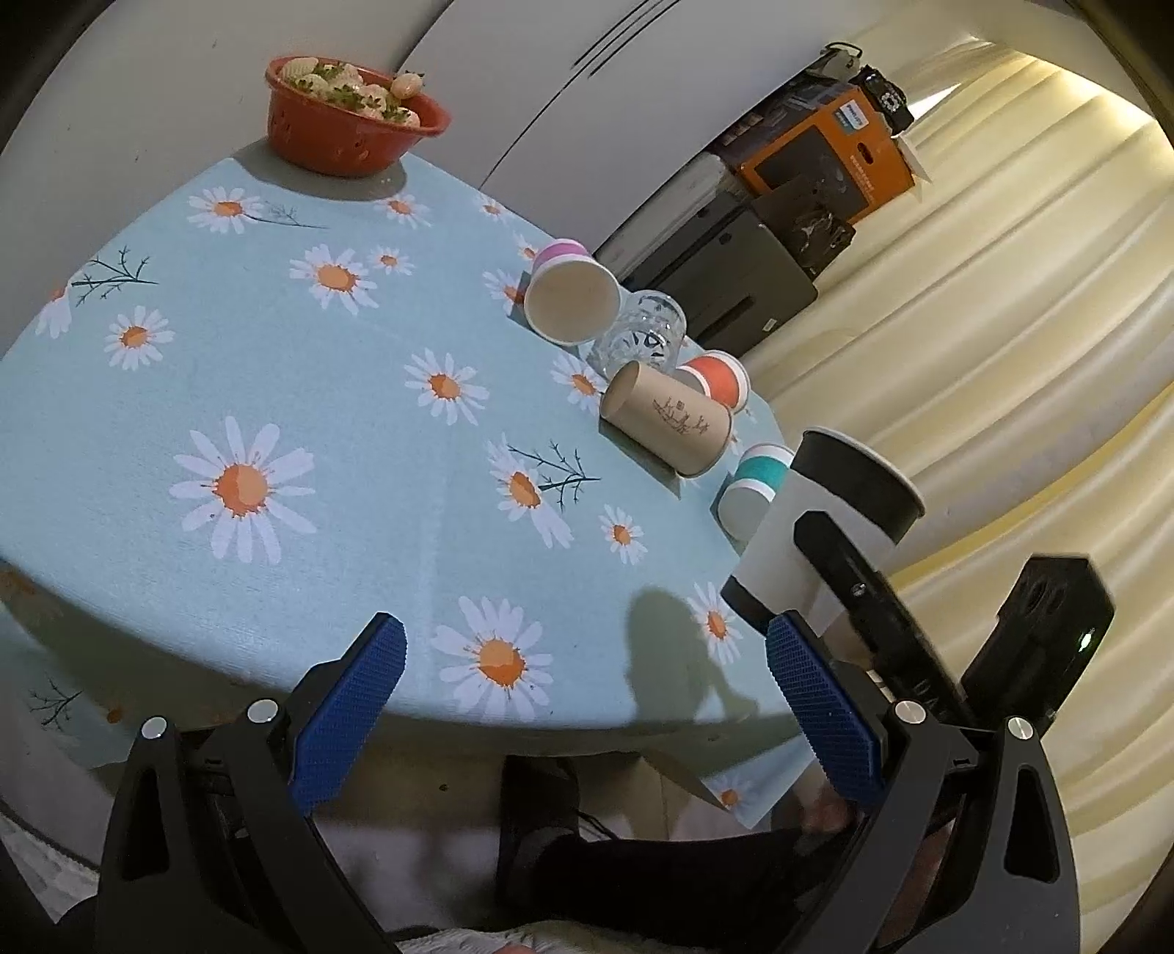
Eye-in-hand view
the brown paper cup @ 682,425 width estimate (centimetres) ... 6
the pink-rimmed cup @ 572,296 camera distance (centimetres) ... 32
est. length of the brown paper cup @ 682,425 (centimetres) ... 10
